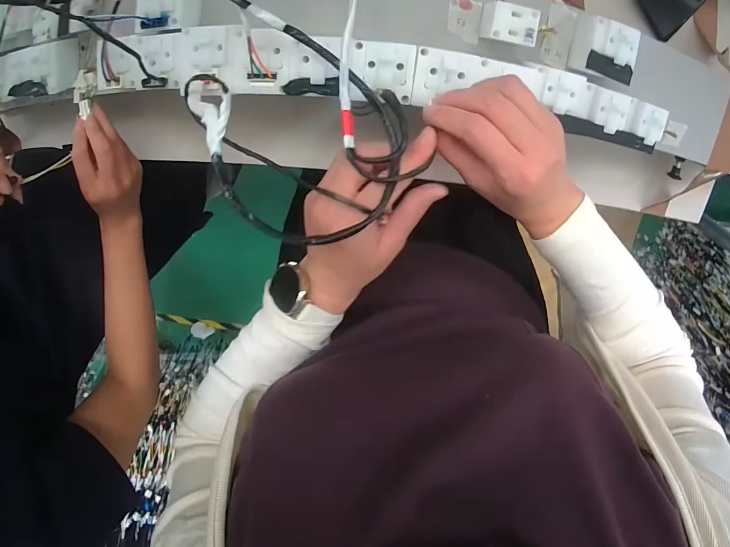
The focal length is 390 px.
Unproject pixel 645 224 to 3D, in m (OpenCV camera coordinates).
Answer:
(1.236, -0.201, 1.374)

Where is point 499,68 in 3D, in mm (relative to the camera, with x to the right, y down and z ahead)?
(95, -149, 241)

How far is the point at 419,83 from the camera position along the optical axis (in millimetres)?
253

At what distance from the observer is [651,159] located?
1.198ft

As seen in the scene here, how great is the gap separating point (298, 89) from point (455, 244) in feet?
0.925

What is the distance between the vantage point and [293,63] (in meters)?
0.245

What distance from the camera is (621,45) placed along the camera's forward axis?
20.9 cm

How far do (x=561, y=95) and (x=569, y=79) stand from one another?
16 mm

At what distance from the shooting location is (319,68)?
0.799 feet

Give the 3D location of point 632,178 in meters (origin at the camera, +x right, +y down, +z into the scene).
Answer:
(0.335, -0.116, 0.391)

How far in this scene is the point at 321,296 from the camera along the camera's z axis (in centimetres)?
30.5

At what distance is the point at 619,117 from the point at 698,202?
1.123 ft

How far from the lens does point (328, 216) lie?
0.251 metres

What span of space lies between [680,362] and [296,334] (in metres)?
0.344

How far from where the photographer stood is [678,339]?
283 millimetres

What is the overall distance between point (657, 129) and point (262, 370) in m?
0.391

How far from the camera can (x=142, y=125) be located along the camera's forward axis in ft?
1.363
